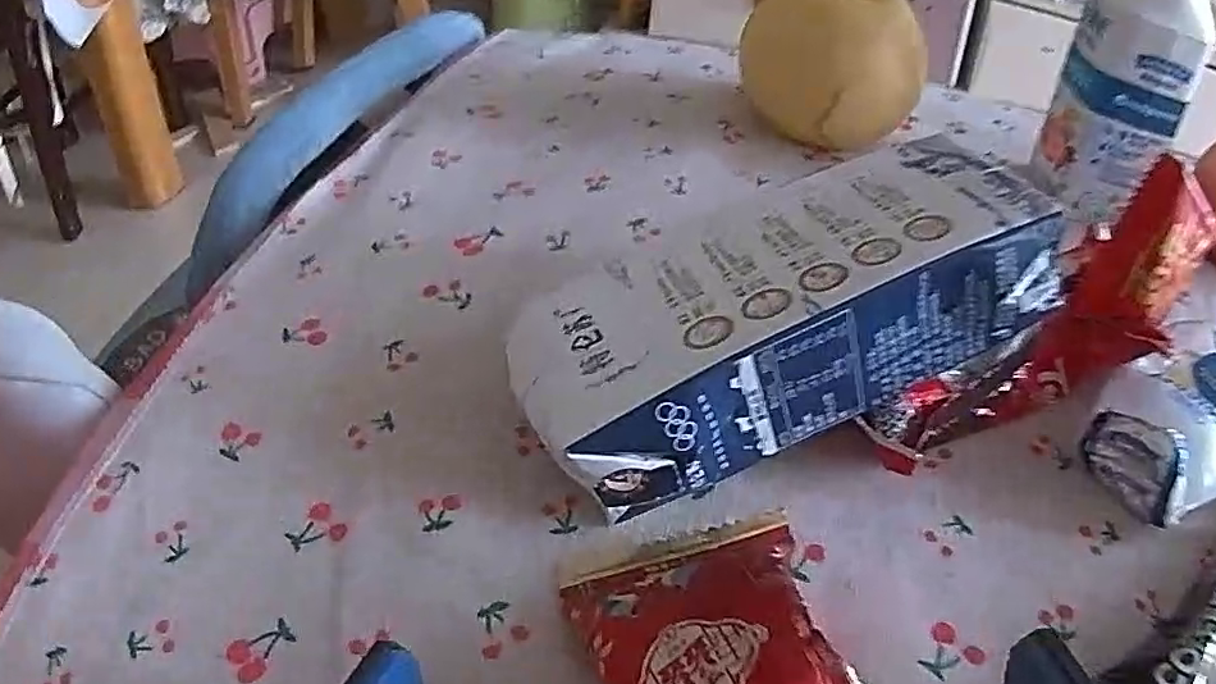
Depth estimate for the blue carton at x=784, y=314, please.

Approx. 16.5cm.

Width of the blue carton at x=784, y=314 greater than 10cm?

No.

